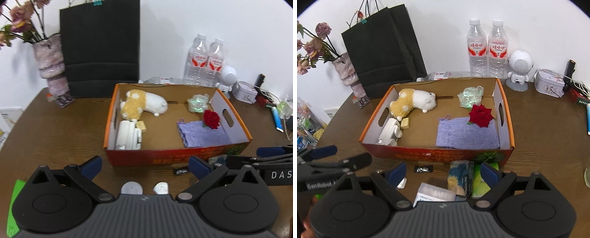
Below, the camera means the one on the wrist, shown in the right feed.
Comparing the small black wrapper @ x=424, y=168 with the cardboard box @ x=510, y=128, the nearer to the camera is the cardboard box.
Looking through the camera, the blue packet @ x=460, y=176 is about 23.2 cm away.
